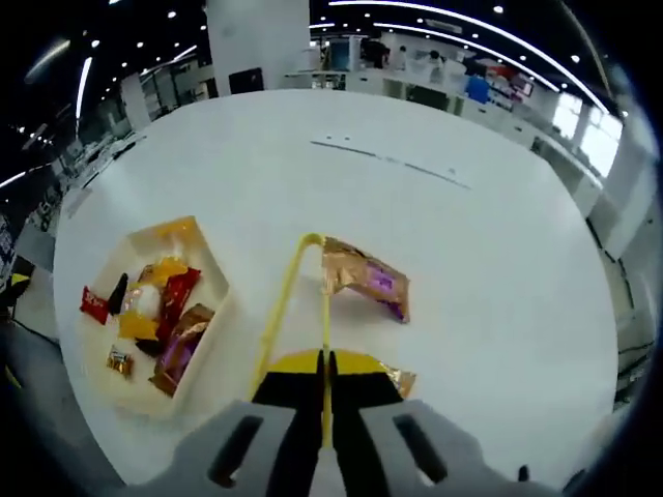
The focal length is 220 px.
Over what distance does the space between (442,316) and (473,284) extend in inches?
2.14

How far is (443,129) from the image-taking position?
45.3cm

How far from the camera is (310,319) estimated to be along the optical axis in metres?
0.17

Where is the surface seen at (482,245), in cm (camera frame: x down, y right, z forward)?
(-1.1, 18.1, 20.8)

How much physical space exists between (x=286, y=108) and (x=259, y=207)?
0.51 metres

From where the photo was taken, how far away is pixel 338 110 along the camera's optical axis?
51.9cm

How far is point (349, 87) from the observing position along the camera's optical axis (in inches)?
66.86

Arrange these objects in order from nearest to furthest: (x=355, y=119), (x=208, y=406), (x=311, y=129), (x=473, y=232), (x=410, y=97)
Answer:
(x=208, y=406) < (x=473, y=232) < (x=311, y=129) < (x=355, y=119) < (x=410, y=97)

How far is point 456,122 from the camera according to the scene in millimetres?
528

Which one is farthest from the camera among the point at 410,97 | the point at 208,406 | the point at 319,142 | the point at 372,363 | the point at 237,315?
the point at 410,97

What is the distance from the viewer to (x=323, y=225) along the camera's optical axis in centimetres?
22.9

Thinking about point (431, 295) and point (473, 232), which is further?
point (473, 232)

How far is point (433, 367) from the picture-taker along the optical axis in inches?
5.37

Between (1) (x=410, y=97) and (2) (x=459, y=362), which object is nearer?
(2) (x=459, y=362)

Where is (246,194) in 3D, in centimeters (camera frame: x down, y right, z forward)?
(-8.2, -10.8, 27.1)

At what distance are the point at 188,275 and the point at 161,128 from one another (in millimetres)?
1106

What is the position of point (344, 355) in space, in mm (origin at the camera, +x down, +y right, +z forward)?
(48, 8, 96)

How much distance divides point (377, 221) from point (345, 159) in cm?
14.5

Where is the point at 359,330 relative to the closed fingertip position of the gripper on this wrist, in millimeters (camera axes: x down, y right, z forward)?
(3, 14, 32)

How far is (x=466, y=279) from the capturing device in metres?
0.18

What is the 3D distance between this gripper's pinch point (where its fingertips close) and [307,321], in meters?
0.05

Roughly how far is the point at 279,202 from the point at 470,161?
1.260ft

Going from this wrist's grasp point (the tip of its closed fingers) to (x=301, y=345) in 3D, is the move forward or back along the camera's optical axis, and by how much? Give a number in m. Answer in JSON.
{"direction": "forward", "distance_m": 0.025}

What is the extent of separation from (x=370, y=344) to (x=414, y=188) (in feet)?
0.71

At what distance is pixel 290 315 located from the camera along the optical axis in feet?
0.55

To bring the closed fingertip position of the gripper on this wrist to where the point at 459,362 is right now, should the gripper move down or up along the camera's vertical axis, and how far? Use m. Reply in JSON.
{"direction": "down", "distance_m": 0.031}

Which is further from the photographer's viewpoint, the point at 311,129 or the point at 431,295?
the point at 311,129
